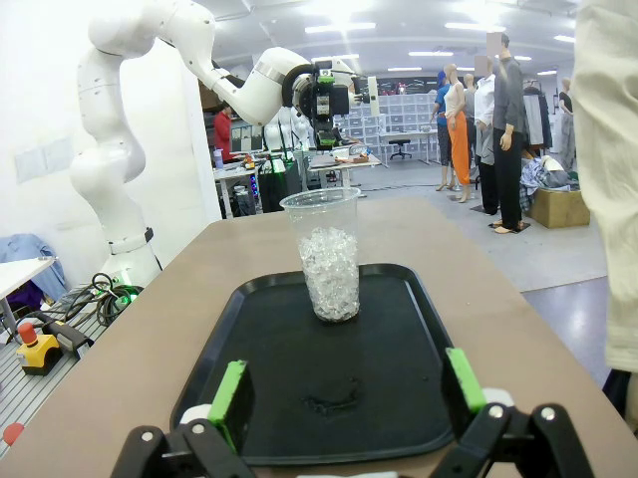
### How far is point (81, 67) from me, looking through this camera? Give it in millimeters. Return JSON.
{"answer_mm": 634}

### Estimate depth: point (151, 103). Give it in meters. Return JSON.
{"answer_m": 1.681}

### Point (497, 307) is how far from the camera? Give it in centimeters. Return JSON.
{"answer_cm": 36.8}

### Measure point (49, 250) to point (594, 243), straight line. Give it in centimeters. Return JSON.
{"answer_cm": 412.1}

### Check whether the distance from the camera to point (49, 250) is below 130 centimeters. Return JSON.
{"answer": false}

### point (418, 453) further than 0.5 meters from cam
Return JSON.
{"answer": false}

